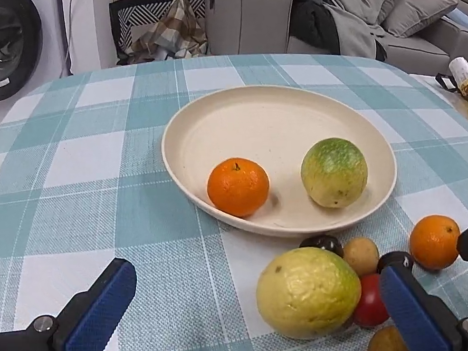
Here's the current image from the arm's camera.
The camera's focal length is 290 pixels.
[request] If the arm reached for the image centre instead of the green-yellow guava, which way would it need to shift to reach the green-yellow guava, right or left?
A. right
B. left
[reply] A
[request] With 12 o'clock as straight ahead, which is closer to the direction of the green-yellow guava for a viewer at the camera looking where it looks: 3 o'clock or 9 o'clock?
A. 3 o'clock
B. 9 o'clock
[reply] A
